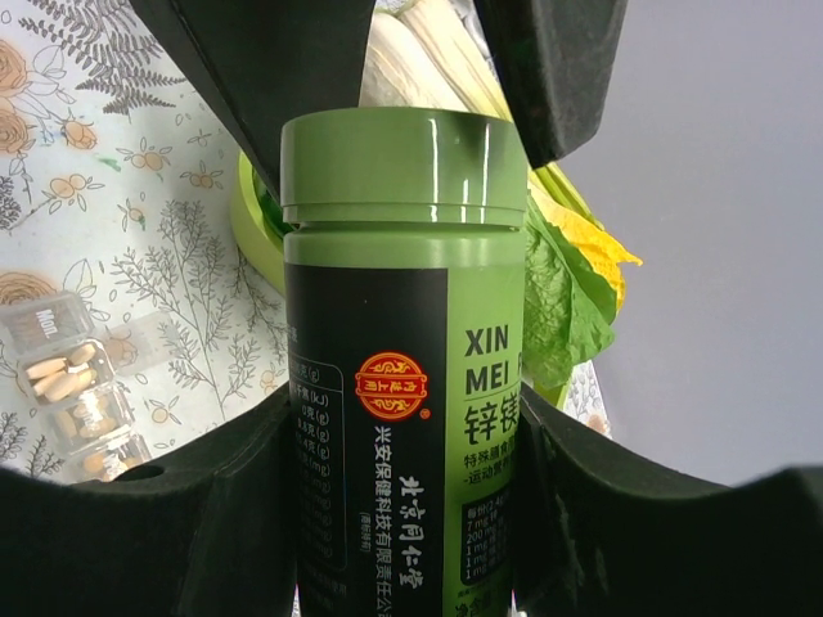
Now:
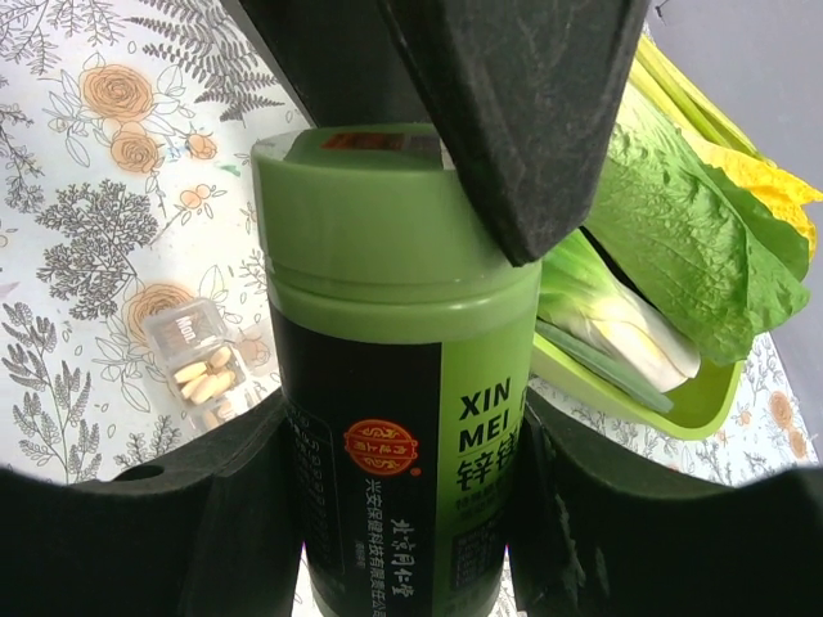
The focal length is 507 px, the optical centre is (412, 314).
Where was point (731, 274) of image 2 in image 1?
[559, 314]
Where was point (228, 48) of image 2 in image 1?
[118, 39]
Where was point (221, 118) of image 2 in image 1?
[105, 110]
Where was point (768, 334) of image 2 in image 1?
[591, 367]
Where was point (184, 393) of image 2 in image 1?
[37, 390]
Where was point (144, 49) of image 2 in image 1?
[21, 22]
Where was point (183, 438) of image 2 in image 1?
[29, 438]
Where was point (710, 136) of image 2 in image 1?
[557, 197]
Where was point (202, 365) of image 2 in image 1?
[60, 362]
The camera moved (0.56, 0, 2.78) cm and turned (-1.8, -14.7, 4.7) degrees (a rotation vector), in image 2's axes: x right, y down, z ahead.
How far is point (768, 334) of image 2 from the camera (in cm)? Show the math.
In image 1: (591, 367)
Lens distortion: small
With the camera's turn undone = (591, 367) rotated by (1.8, 14.7, -4.7) degrees = (759, 334)
Disparity in x = 759 − 768 = -9 px, too small to triangulate
Depth ≈ 56.5 cm
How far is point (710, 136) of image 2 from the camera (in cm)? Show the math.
In image 1: (557, 197)
Lens distortion: small
With the camera's turn undone = (557, 197) rotated by (1.8, 14.7, -4.7) degrees = (702, 147)
Disparity in y = 147 − 136 = 11 px
Pixels from centre = 147 − 314 = -167 px
Depth = (focal length × move down − pixels from centre × move ahead) / disparity = (507 × 0 − (-167) × 2.78) / 11 = (0 − (-464.26)) / 11 = 464.26 / 11 = 42.2 cm
